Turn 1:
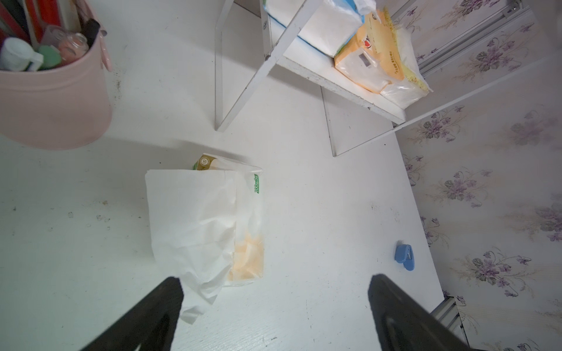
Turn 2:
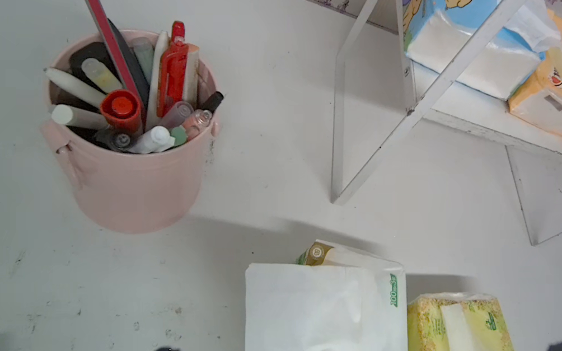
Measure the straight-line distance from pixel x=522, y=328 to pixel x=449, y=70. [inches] 13 inches
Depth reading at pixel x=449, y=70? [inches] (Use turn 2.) 9 inches
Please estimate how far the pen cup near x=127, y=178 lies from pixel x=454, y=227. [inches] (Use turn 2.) 14 inches
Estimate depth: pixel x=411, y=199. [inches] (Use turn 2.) 17 inches
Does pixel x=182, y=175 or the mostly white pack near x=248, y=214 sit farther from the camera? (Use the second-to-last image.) The mostly white pack near x=248, y=214
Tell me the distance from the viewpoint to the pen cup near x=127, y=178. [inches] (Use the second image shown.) 10 inches
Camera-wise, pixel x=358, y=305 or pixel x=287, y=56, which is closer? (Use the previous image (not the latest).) Pixel x=287, y=56
